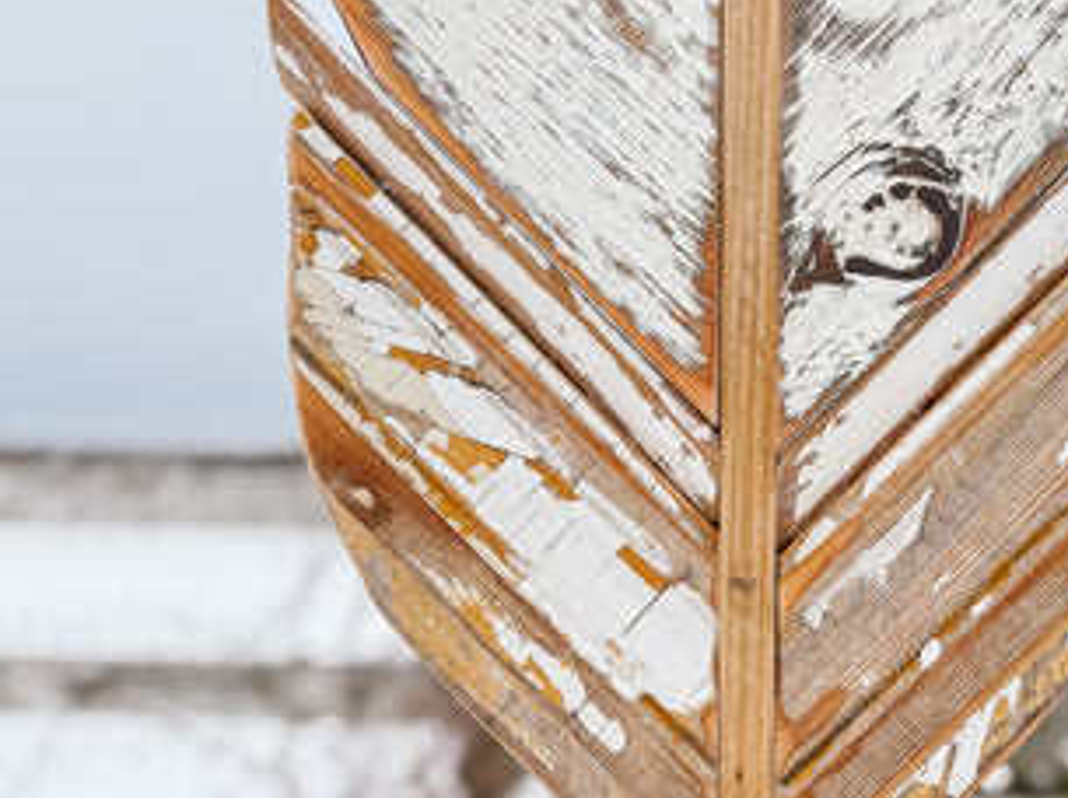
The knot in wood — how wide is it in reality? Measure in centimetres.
3.7 cm
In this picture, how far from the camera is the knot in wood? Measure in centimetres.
58.0 cm
